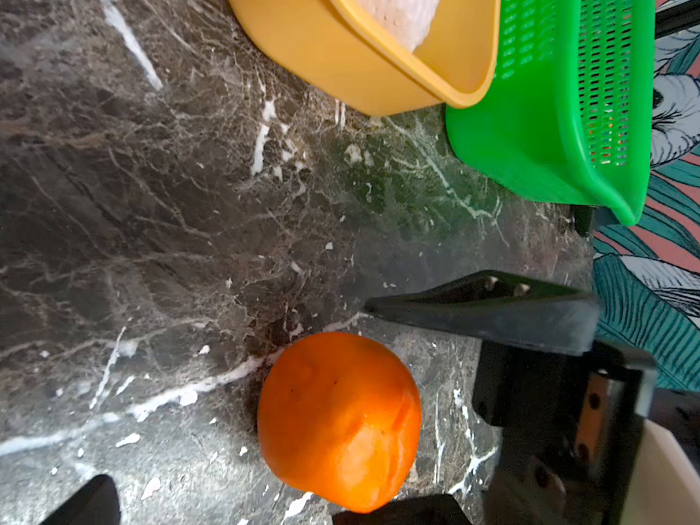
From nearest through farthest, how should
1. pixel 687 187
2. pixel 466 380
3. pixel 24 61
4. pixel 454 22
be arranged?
1. pixel 24 61
2. pixel 454 22
3. pixel 466 380
4. pixel 687 187

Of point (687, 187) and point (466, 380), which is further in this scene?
point (687, 187)

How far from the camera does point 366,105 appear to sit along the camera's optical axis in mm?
221

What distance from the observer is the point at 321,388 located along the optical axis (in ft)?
0.506

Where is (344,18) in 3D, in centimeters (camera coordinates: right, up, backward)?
(-0.3, 8.4, -14.4)

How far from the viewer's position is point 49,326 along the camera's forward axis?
0.119 meters

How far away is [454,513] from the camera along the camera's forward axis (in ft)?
0.565

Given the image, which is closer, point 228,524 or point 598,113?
point 228,524

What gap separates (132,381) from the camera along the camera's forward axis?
0.455 feet

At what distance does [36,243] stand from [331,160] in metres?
0.156

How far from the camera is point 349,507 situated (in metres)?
0.156

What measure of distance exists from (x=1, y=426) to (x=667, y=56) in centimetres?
97.5

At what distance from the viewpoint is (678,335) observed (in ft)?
2.225

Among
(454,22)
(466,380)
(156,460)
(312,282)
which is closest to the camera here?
(156,460)

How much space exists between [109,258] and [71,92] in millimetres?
57

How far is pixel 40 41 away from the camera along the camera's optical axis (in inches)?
4.70

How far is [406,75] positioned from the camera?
18.0 centimetres

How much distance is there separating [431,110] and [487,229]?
133mm

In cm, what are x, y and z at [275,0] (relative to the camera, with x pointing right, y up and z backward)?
(-3.1, 9.9, -15.3)

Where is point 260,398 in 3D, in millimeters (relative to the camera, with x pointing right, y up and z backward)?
(-42, -60, -170)

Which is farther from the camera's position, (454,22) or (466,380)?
(466,380)

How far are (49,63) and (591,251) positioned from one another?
0.757m
